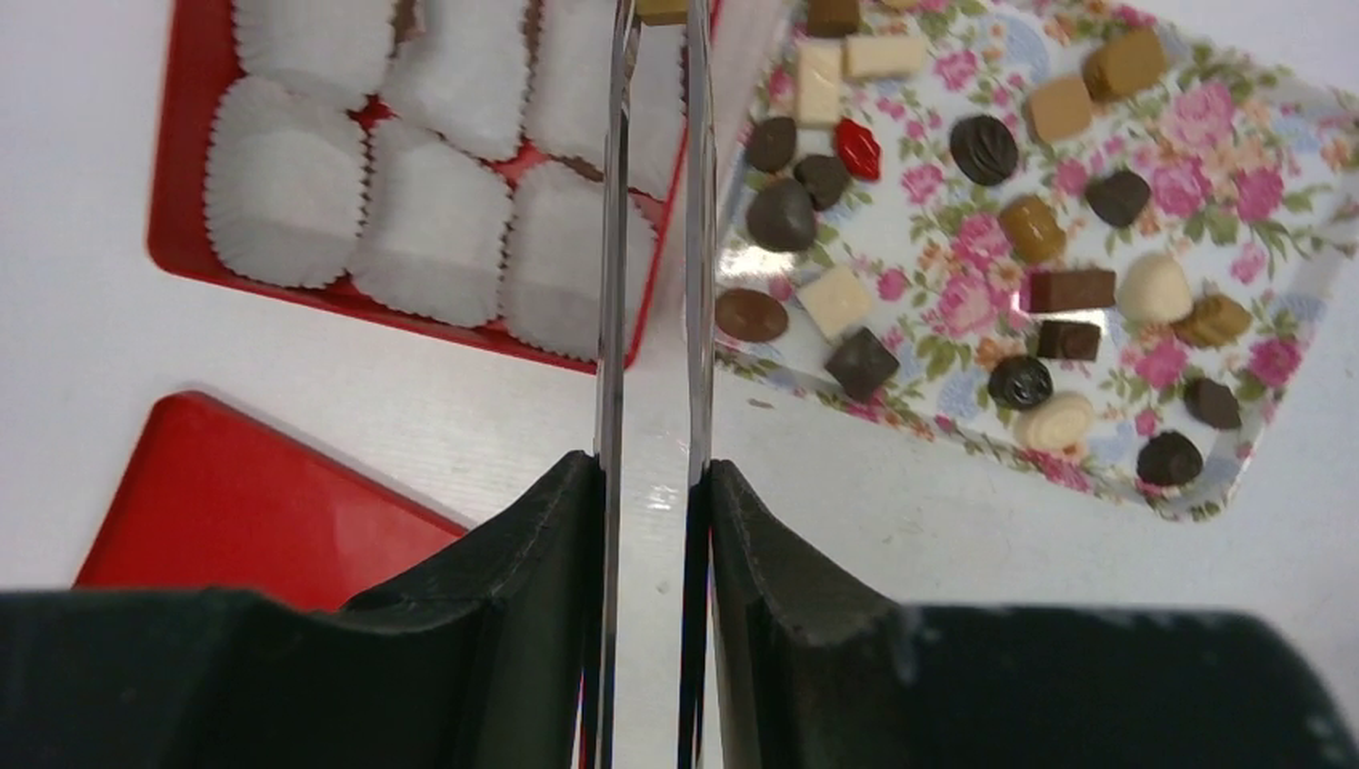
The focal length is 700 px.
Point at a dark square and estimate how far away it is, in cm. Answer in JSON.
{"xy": [861, 364], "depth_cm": 32.7}
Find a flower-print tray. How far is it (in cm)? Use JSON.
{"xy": [1238, 136], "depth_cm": 33.0}
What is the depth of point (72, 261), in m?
0.332
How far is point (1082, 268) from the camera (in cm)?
33.7
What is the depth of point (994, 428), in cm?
35.3
